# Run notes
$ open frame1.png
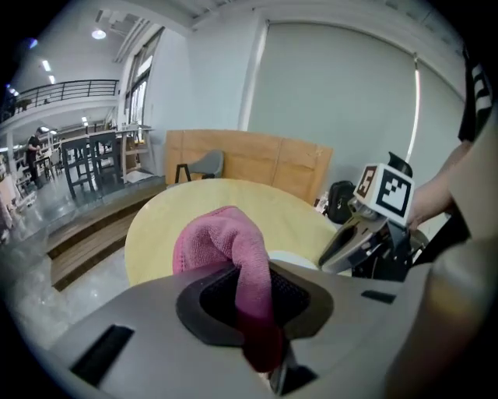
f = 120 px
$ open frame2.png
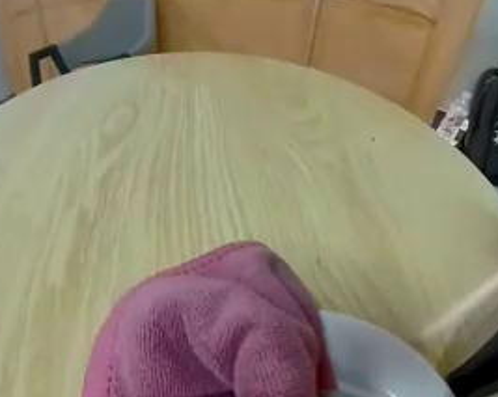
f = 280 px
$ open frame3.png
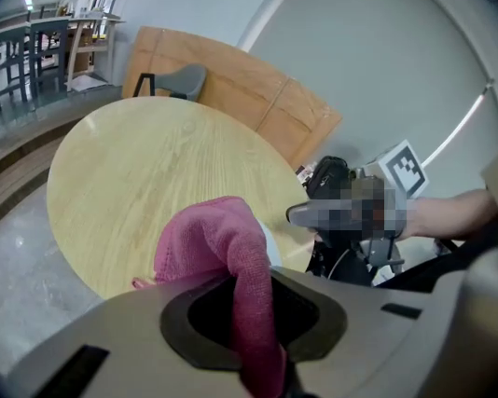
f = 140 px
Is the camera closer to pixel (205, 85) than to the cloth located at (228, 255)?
No

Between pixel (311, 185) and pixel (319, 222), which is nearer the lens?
pixel (319, 222)

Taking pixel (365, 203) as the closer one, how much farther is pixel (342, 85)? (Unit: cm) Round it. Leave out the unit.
59

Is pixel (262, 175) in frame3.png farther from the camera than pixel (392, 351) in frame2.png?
Yes

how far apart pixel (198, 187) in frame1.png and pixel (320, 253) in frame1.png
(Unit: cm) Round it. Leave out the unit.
47

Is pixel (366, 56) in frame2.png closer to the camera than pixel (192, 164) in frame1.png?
Yes

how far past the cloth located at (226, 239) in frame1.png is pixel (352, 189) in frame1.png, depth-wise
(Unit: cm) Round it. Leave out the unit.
79

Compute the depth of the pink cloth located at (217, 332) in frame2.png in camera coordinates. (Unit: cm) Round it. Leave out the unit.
9

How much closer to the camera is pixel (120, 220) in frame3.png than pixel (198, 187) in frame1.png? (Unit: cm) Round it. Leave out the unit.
31

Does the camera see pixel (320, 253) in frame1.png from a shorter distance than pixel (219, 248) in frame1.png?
No

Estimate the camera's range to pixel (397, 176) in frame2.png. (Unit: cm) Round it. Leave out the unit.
24

